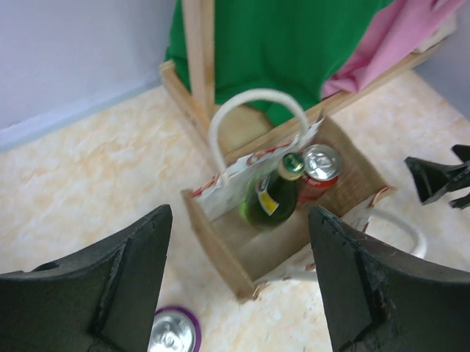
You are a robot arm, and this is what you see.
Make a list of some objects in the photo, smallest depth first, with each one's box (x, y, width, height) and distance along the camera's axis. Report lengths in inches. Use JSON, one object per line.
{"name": "green glass bottle", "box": [240, 153, 64, 75], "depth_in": 13.9}
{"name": "red soda can", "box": [297, 144, 45, 64], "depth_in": 15.2}
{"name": "purple round object", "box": [155, 305, 47, 47], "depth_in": 15.6}
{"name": "black plastic part", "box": [405, 144, 65, 65], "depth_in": 15.8}
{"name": "pink cloth", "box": [322, 0, 143, 98], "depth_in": 16.2}
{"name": "green cloth", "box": [167, 0, 225, 125], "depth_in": 16.4}
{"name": "wooden frame", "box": [160, 0, 279, 163], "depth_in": 20.9}

